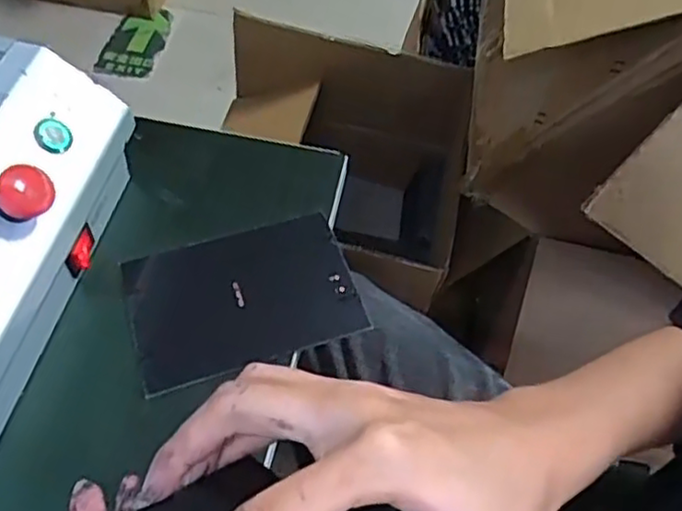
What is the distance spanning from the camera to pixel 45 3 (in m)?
1.825

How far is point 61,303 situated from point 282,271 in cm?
14.5

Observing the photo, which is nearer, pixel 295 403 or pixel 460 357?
pixel 295 403

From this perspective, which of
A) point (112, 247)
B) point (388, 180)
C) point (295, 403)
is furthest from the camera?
point (388, 180)

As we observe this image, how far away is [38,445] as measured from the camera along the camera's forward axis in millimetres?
404

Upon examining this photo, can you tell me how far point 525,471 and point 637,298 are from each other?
53.9 cm

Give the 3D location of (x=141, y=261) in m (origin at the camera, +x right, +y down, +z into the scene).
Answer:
(-0.137, 0.004, 0.472)

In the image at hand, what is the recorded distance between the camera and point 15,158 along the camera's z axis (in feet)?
1.253

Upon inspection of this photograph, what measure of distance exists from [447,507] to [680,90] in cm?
43.7

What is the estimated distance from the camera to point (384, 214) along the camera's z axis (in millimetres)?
1049

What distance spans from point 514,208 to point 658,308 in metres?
0.195

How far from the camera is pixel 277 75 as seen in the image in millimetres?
955

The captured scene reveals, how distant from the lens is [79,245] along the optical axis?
0.447 meters

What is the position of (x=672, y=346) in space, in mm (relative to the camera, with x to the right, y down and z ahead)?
(176, 48, 356)

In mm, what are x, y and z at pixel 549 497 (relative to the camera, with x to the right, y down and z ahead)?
(77, 89, 251)

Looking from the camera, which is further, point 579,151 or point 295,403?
point 579,151

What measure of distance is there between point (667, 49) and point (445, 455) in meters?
0.408

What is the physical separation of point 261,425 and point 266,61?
30.55 inches

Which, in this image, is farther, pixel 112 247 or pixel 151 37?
pixel 151 37

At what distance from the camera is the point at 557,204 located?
671 millimetres

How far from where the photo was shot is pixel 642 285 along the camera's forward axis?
2.347ft

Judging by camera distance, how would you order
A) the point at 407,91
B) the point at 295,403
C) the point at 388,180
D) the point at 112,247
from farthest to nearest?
the point at 388,180 → the point at 407,91 → the point at 112,247 → the point at 295,403

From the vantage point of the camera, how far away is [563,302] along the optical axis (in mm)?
729
